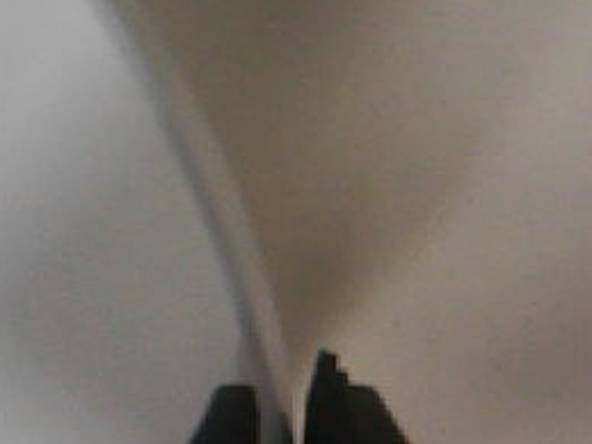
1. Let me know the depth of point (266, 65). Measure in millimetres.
191 millimetres.
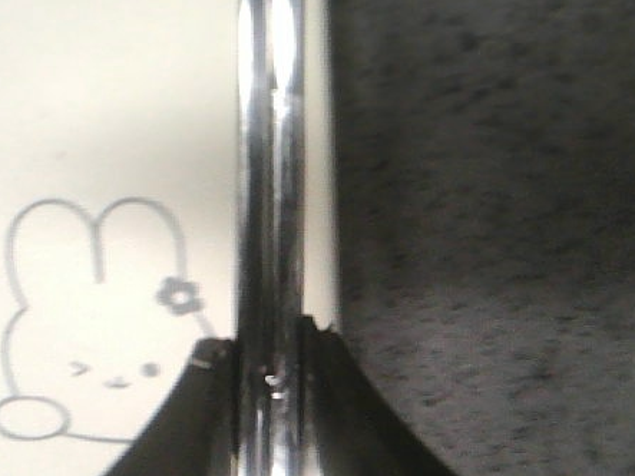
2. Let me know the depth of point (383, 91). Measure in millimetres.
176 millimetres.
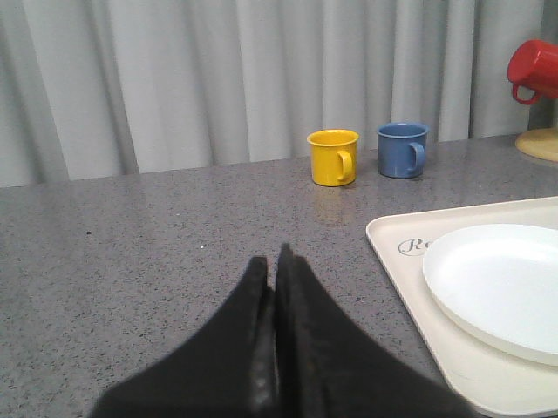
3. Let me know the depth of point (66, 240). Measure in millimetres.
549 millimetres.
